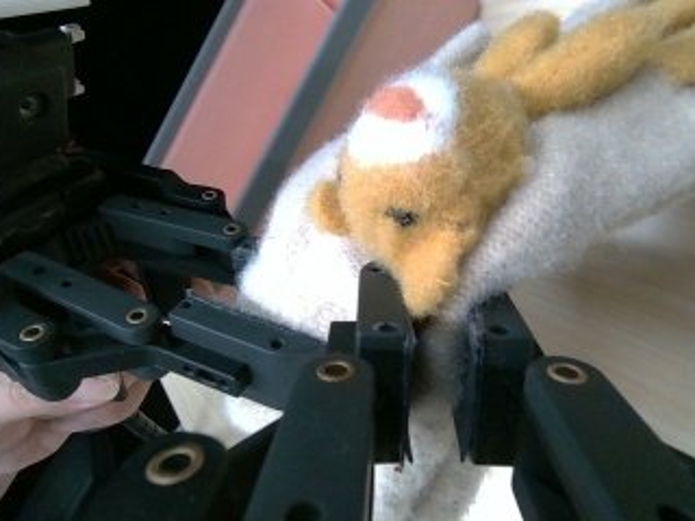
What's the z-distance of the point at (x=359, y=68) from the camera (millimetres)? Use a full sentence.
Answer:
In this image, the depth of the point at (x=359, y=68) is roughly 252 millimetres.
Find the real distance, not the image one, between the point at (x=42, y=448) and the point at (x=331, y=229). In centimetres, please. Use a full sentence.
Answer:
The distance from the point at (x=42, y=448) to the point at (x=331, y=229) is 17.0 centimetres.
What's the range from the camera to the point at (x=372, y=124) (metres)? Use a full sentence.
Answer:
The point at (x=372, y=124) sits 0.085 metres from the camera.
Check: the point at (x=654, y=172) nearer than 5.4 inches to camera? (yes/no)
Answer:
Yes.
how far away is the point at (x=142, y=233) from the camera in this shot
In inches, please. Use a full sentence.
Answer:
The distance from the camera to the point at (x=142, y=233) is 6.4 inches.
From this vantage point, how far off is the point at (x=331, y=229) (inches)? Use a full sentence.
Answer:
Relative to the camera, the point at (x=331, y=229) sits at a depth of 4.2 inches.
